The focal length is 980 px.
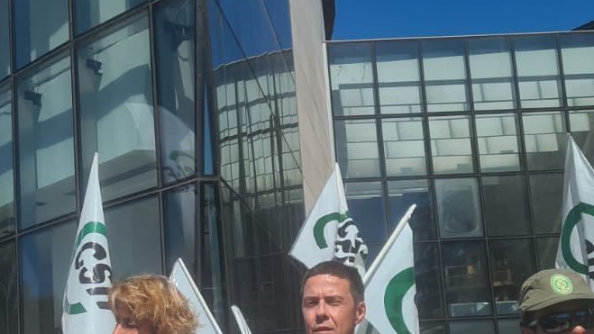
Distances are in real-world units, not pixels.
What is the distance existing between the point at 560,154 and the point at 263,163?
12251 mm

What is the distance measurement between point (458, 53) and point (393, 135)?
2495 mm

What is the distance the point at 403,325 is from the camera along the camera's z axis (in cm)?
688

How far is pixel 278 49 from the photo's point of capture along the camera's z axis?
53.8 feet

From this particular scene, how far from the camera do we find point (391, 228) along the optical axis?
75.3 feet

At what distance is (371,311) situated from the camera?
6.83 meters

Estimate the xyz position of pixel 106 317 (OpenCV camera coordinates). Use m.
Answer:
(-1.22, 0.97, 6.19)

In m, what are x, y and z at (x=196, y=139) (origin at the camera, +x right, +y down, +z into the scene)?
(-1.07, -0.30, 10.37)

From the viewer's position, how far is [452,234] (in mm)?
23059

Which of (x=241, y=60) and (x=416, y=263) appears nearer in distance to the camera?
(x=241, y=60)

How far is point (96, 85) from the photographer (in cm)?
1154

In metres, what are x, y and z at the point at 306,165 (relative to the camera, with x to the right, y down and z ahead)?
(0.16, -0.03, 17.85)

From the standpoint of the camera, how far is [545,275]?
3176 millimetres

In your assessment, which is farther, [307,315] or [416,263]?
[416,263]

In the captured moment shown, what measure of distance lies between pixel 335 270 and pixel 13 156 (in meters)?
10.1

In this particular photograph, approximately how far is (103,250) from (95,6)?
587 cm

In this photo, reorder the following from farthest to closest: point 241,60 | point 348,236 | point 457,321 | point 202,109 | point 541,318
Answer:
point 457,321 → point 241,60 → point 202,109 → point 348,236 → point 541,318

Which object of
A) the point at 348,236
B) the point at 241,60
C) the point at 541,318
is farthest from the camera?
the point at 241,60

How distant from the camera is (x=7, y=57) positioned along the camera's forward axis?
13.1 meters

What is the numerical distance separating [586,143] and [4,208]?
1505 cm

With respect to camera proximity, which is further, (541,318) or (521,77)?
(521,77)

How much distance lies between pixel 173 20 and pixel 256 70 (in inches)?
119

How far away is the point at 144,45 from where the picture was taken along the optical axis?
10994 mm
